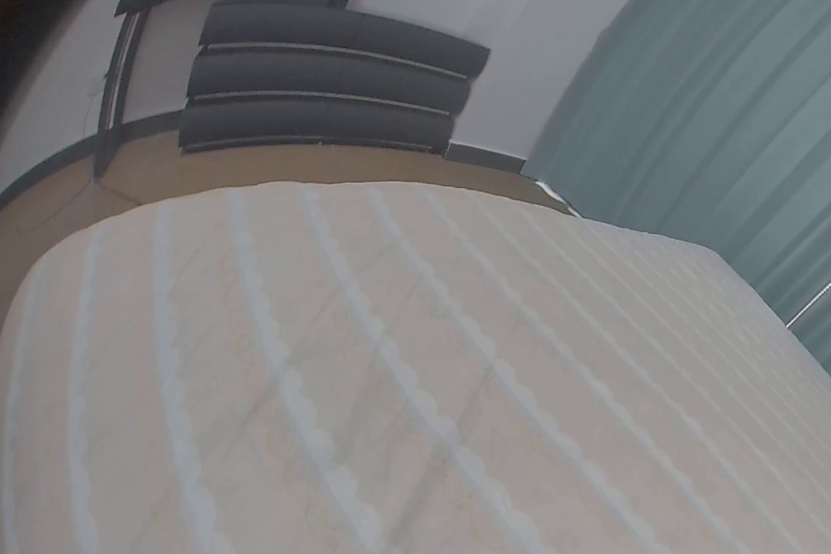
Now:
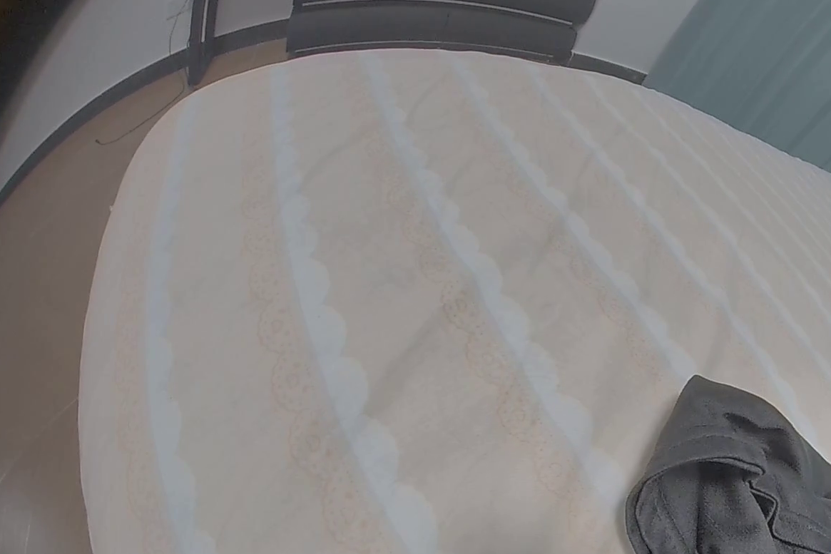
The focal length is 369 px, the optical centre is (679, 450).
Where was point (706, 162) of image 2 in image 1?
[495, 263]
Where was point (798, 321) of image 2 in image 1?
[570, 430]
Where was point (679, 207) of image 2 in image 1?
[429, 330]
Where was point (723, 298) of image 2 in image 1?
[454, 431]
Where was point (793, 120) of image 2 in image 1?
[661, 194]
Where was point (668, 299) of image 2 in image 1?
[373, 451]
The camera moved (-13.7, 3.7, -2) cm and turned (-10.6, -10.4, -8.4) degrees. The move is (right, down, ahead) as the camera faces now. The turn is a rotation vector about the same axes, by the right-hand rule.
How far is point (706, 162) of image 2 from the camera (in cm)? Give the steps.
Same point in image 1: (495, 263)
Lens distortion: too large to triangulate
Estimated depth ≈ 36.4 cm
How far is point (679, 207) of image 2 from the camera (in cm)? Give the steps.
Same point in image 1: (429, 330)
Lens distortion: too large to triangulate
Estimated depth ≈ 28.4 cm
